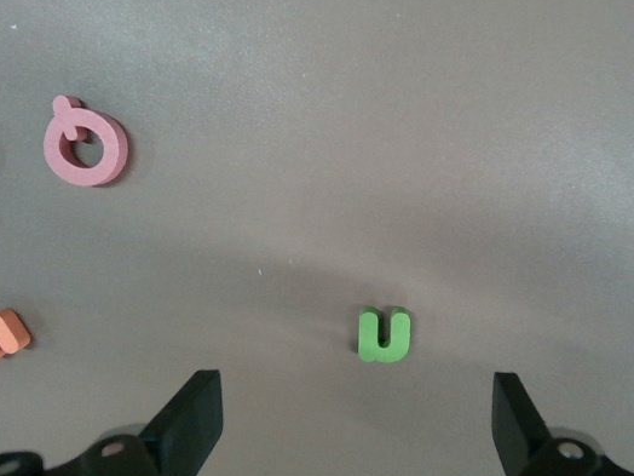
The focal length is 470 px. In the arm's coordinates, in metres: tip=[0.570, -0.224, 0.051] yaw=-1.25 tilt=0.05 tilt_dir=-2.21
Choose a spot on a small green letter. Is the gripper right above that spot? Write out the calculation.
Small green letter: pixel (373, 349)
Where the gripper would land: (360, 343)
Offset right in the picture ≈ 0.006 m
Offset up in the picture ≈ -0.003 m
Picture right, in the arm's axes = (cos(yaw), sin(yaw)) = (cos(-1.25), sin(-1.25)) = (0.315, -0.949)
Picture up, in the arm's axes = (-sin(yaw), cos(yaw)) = (0.949, 0.315)
Move = offset right · picture right + offset up · picture up = 0.006 · (0.315, -0.949) + (-0.003) · (0.949, 0.315) = (-0.001, -0.007) m
Target = tip + move = (0.570, -0.224) + (-0.001, -0.007) = (0.569, -0.231) m
Distance to move = √((-0.001)² + (-0.007)²) = 0.007 m
Lined up (within 0.02 m)? 0.007 < 0.02, so yes
